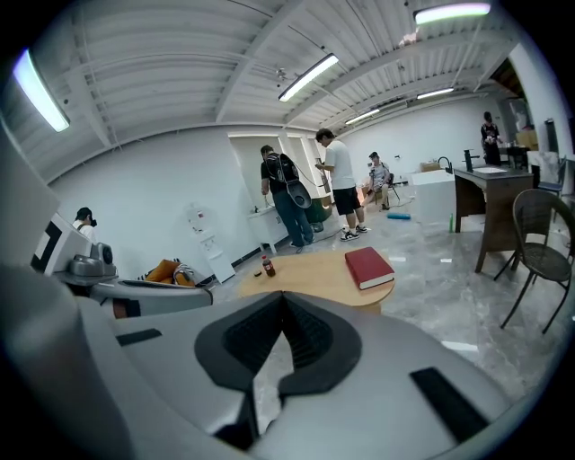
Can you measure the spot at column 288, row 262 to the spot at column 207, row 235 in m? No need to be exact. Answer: 1.5 metres
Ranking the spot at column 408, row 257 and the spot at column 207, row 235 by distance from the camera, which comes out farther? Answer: the spot at column 207, row 235
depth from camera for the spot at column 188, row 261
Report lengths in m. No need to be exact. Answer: 1.9 metres
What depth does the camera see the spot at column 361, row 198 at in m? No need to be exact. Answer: 3.4 metres
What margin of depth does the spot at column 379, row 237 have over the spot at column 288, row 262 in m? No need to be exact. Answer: 0.6 metres
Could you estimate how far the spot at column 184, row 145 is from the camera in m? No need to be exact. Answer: 1.9 metres
